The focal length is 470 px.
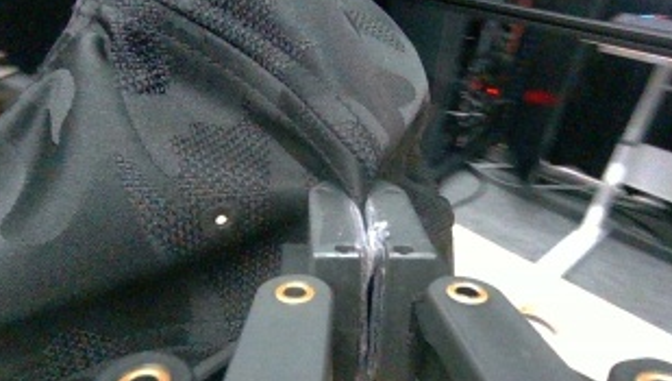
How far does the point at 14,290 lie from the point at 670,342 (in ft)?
1.926

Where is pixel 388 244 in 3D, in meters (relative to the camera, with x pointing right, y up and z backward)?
(0.009, -0.010, -0.086)

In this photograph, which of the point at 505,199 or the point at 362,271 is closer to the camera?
the point at 362,271

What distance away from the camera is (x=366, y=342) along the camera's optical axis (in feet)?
0.284

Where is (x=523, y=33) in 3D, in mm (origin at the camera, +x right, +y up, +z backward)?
(766, 645, -2006)

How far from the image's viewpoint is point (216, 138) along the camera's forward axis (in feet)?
0.372

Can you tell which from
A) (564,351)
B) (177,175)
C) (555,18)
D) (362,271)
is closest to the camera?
(362,271)

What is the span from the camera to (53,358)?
0.109m

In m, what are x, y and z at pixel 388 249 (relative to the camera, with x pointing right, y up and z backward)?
(0.009, -0.011, -0.085)

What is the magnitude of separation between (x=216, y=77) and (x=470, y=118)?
2027 millimetres

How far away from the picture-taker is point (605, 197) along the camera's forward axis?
5.432 ft

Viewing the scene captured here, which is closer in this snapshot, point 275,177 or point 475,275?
point 275,177

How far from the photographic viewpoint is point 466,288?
77 mm

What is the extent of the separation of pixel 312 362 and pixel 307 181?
6.4 centimetres

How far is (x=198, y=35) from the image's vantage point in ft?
0.373

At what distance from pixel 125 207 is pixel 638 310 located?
170.0cm

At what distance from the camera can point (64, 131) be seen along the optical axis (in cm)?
11.2

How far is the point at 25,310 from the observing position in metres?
0.101

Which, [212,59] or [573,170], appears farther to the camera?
[573,170]

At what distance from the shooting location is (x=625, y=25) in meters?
1.047

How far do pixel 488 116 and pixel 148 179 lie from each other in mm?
2146

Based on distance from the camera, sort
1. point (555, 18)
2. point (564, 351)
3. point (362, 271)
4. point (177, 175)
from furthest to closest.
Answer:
point (555, 18), point (564, 351), point (177, 175), point (362, 271)
